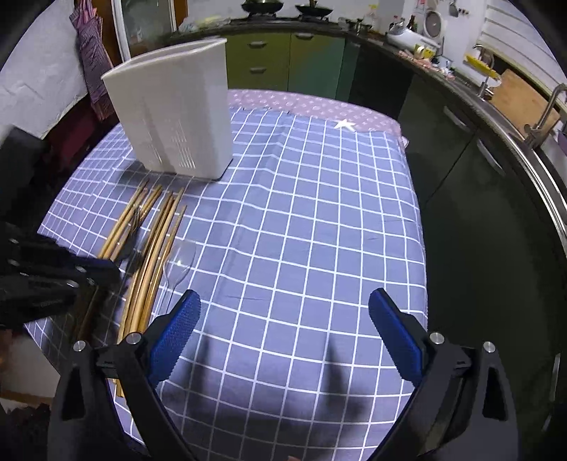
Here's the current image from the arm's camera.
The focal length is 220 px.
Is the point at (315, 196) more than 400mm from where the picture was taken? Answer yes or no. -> no
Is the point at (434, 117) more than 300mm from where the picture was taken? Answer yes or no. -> yes
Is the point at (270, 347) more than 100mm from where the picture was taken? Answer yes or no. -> yes
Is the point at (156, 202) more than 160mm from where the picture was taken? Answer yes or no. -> yes
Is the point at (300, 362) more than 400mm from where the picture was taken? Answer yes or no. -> no
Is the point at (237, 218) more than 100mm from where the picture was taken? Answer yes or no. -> yes
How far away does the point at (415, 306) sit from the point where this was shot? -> 179mm
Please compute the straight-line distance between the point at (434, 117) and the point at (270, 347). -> 847mm
